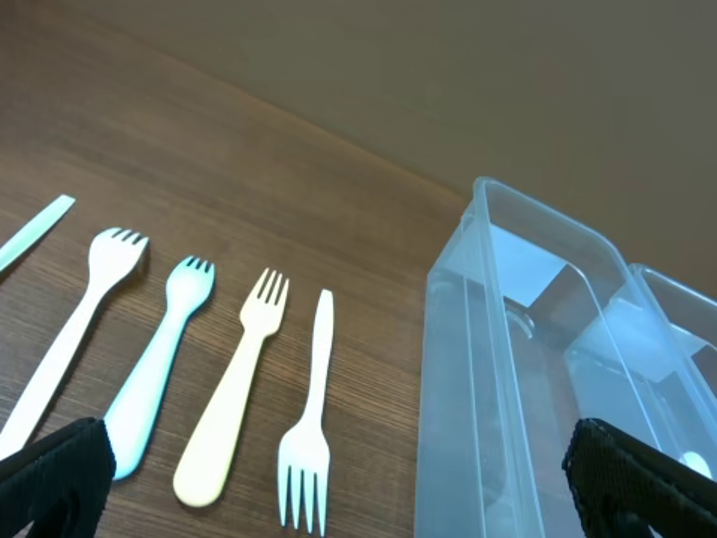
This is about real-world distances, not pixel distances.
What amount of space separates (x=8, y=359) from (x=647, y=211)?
646mm

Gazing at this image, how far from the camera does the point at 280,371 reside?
0.285m

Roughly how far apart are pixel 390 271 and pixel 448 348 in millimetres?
121

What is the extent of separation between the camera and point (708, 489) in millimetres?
66

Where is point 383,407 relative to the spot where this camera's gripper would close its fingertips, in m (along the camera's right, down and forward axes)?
(0.019, 0.051, 0.204)

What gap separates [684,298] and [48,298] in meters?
0.454

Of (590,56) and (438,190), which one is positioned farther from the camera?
(438,190)

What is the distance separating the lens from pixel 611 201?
0.593 meters

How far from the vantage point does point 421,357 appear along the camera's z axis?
1.147 ft

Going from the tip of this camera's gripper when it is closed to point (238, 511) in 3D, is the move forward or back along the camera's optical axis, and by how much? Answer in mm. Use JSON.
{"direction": "forward", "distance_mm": 121}

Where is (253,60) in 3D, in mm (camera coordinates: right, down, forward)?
(-121, -238, 548)

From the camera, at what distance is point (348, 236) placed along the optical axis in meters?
0.429

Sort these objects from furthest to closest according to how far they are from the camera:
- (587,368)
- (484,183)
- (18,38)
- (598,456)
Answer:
(18,38) → (587,368) → (484,183) → (598,456)

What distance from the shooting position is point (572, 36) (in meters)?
0.496

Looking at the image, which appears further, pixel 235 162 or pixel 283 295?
pixel 235 162

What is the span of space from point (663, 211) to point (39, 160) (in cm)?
64.7

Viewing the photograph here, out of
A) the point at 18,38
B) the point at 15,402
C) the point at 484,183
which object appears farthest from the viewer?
the point at 18,38

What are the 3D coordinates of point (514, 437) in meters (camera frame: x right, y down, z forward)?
(0.059, 0.064, 0.186)

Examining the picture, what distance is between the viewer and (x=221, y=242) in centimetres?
34.8

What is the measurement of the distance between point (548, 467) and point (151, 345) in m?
0.263

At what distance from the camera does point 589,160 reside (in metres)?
0.568

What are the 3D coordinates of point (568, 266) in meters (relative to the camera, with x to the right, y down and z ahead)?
(0.178, -0.002, 0.418)

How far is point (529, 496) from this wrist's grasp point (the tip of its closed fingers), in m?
0.104

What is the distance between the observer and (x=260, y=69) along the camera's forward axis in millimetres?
553

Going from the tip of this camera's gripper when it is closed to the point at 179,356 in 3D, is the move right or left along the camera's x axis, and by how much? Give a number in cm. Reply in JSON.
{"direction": "left", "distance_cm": 9.4}

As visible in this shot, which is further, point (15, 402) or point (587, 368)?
point (587, 368)

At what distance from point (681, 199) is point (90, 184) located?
2.041ft
